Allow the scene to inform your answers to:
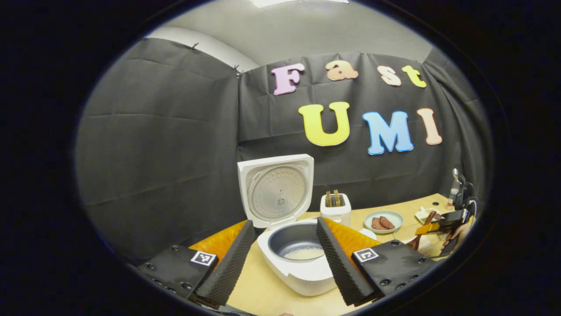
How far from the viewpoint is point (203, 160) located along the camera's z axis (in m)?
0.816

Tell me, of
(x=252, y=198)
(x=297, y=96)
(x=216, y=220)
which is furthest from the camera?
(x=297, y=96)

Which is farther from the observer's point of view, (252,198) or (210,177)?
(210,177)

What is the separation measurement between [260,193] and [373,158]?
751mm

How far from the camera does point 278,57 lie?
240.6cm

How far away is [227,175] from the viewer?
99.2cm

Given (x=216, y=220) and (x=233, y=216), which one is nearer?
(x=216, y=220)

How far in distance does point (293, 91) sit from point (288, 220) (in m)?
0.998

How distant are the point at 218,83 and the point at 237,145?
66.3cm

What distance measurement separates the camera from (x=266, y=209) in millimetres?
442

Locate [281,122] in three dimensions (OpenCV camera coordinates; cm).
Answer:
(-0.2, -31.7, 99.9)

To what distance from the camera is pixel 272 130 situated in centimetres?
102.4

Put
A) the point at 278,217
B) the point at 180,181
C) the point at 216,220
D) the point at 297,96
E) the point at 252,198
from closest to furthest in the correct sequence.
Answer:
the point at 252,198 → the point at 278,217 → the point at 180,181 → the point at 216,220 → the point at 297,96

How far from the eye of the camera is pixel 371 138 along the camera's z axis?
2.490 ft

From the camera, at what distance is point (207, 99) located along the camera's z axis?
33.54 inches

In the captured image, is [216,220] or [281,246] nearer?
[281,246]

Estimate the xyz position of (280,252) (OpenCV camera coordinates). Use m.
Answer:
(-0.002, 0.365, 0.390)

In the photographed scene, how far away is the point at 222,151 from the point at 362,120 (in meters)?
1.016

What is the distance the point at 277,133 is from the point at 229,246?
3.184 ft

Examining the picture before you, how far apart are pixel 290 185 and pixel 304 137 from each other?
55.9cm

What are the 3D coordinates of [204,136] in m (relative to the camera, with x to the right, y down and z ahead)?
(-0.524, -0.181, 0.843)

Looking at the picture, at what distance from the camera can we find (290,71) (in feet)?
3.227

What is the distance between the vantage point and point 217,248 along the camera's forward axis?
0.080 meters
